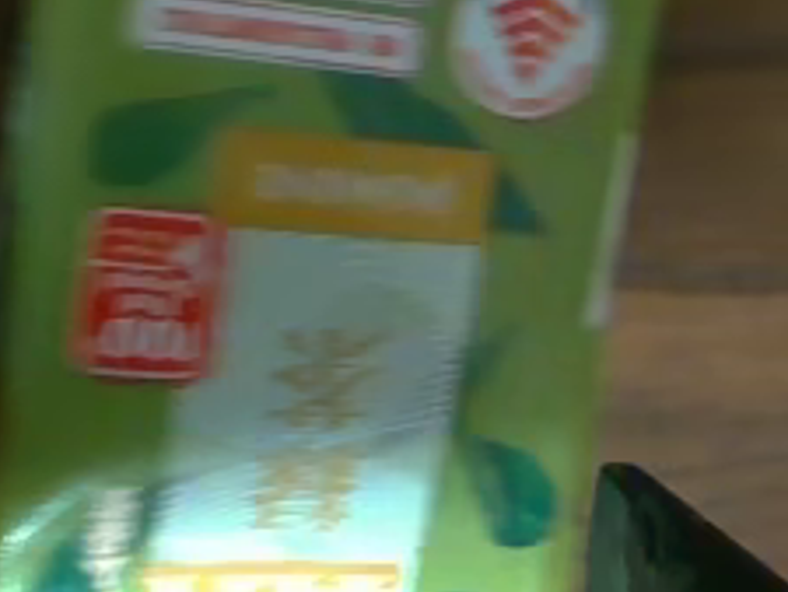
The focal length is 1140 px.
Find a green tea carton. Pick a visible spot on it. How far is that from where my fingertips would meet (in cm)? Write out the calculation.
Where the fingertips would meet: at (242, 580), depth ≈ 9.5 cm
Green tea carton: at (344, 15), depth ≈ 9.6 cm
Forward = object depth - fingertip depth = 9.6 - 9.5 = 0.1 cm
Right of the fingertips ≈ 0.9 cm
Down from the fingertips ≈ -4.7 cm
Distance = √(forward² + right² + down²) = √(0.1² + 0.9² + (-4.7)²) = 4.8 cm
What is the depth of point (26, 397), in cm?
9.8
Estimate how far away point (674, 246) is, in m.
0.146
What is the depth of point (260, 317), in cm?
9.9
